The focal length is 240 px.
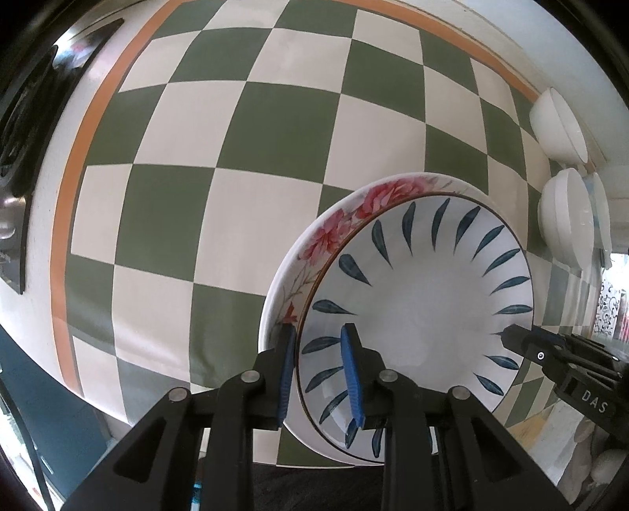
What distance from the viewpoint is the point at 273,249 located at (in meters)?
0.15

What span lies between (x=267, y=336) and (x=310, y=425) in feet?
0.20

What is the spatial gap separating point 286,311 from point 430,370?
11.8 cm

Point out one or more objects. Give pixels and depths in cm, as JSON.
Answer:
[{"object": "leaf-pattern plate", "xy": [425, 315], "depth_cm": 15.0}]

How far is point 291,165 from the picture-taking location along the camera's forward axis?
5.96 inches

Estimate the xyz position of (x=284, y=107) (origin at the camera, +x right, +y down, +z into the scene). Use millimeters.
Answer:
(-25, -116, 148)

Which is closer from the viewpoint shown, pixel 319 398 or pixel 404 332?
pixel 319 398

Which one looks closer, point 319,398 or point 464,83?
point 319,398

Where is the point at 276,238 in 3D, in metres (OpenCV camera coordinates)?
(-0.027, -0.018, 0.153)

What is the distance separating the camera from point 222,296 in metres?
0.15

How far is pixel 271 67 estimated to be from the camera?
143 mm

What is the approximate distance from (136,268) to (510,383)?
0.985ft

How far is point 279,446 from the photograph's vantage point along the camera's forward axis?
161mm

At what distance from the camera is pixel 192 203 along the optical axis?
144 millimetres

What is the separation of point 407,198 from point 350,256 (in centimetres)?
4.4

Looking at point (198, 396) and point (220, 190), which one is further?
point (220, 190)

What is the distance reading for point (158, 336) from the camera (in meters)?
0.14

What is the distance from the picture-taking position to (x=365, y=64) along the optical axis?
0.15 meters
